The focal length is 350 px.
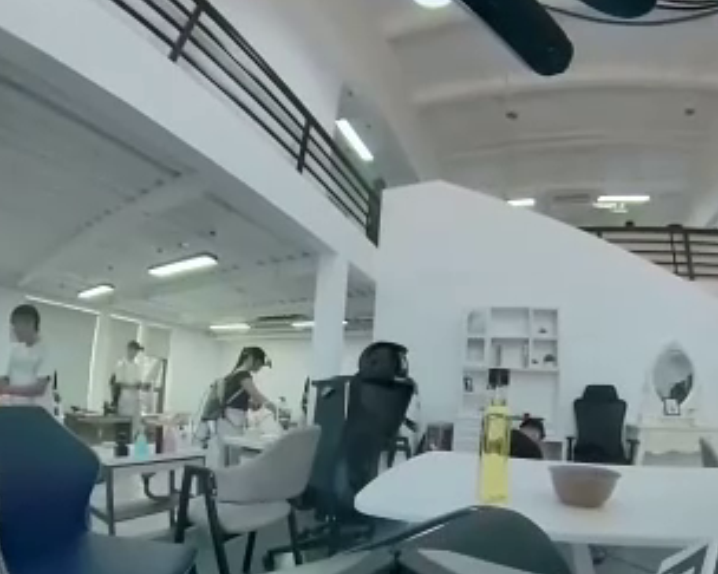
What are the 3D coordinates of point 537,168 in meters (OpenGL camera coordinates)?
(3.641, 2.617, -7.076)

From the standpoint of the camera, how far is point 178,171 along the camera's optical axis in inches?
107.67

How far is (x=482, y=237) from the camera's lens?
395.7 cm

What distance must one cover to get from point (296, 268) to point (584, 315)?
3410mm

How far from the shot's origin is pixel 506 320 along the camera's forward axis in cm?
344.0

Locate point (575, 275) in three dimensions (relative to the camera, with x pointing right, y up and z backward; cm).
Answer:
(222.9, 21.0, -339.4)

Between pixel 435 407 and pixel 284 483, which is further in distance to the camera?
pixel 435 407

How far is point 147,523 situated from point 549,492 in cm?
257.8

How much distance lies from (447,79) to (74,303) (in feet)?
23.548

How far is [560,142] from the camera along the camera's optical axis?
20.505ft

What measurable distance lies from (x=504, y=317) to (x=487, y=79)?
419.8 centimetres

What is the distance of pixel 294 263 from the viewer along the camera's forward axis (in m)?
4.524

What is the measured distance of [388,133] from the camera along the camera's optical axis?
5603 millimetres

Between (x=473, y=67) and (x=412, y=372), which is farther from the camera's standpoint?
(x=473, y=67)

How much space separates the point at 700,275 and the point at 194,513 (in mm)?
6384

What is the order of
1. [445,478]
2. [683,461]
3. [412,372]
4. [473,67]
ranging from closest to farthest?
[445,478]
[683,461]
[412,372]
[473,67]

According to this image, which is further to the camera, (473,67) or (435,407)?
(473,67)

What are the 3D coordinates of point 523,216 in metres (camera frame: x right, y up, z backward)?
(1.827, 0.862, -3.880)

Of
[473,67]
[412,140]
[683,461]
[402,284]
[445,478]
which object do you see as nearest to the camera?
[445,478]

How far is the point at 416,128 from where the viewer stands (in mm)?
6240

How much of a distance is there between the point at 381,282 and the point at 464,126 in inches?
156.53

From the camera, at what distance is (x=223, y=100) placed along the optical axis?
2662mm

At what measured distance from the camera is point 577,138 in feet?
19.736
